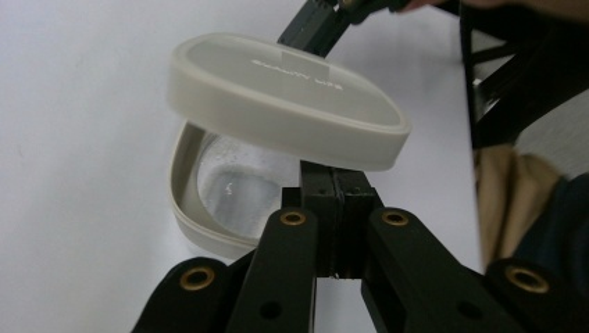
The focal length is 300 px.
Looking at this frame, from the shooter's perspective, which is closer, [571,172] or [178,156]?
[178,156]

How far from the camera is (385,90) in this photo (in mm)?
291

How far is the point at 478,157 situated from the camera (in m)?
0.356

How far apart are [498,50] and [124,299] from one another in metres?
1.422

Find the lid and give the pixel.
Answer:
[285, 97]

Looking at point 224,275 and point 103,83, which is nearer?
point 224,275

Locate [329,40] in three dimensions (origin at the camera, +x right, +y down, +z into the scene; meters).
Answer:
(0.019, -0.068, 0.162)

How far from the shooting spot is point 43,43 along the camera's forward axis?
8.91 inches

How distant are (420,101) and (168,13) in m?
0.249

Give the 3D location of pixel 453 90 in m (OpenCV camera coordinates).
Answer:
(0.167, -0.080, 0.316)

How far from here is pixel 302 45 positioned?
15.8 centimetres

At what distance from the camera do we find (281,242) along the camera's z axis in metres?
0.067

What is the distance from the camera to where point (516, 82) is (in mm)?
410

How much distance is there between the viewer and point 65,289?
0.173 metres

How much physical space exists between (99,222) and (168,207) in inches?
1.65

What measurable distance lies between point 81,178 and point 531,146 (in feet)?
5.393

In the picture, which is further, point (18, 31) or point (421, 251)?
point (18, 31)

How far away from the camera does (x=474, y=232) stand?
0.847ft

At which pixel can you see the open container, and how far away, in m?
(222, 188), 0.218 m
